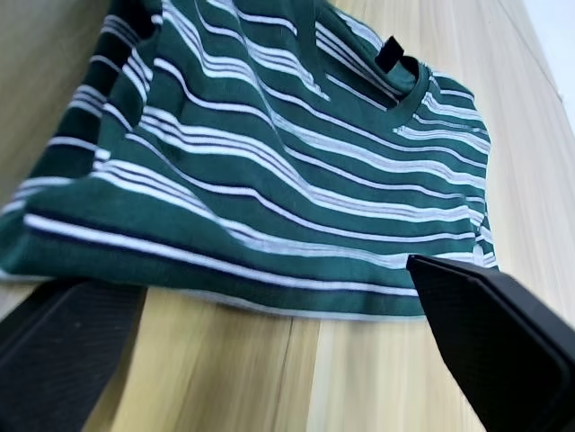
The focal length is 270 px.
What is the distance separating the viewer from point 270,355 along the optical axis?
10.8cm

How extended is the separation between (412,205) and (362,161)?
0.04 meters

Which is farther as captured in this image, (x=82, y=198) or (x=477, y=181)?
(x=477, y=181)

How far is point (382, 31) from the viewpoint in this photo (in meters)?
0.23

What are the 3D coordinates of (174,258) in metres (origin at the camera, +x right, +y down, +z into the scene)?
(-0.035, 0.008, 0.085)

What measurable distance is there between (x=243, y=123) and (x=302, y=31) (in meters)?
0.09

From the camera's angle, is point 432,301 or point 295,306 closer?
point 432,301

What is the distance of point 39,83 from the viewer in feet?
0.29

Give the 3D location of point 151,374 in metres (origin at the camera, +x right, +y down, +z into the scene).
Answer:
(-0.043, 0.045, 0.087)

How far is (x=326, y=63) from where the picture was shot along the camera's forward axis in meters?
0.17

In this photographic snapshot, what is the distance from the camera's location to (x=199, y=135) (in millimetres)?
105

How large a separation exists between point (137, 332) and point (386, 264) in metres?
0.12

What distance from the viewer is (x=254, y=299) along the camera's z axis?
0.347 feet

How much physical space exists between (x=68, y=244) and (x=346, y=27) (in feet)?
0.65

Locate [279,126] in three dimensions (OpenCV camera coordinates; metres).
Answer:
(-0.004, -0.057, 0.145)

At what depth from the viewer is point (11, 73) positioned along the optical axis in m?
0.08

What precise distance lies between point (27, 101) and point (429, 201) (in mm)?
208

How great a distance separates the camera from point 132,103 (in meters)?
0.09

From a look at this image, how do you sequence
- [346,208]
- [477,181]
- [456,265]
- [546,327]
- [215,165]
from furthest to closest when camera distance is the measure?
[477,181] > [346,208] > [215,165] > [456,265] > [546,327]

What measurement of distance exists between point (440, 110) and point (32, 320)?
27.7cm

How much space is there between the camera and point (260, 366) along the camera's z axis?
0.346 feet

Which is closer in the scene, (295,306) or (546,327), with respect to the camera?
(546,327)

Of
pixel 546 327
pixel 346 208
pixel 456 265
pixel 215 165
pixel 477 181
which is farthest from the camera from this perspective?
pixel 477 181
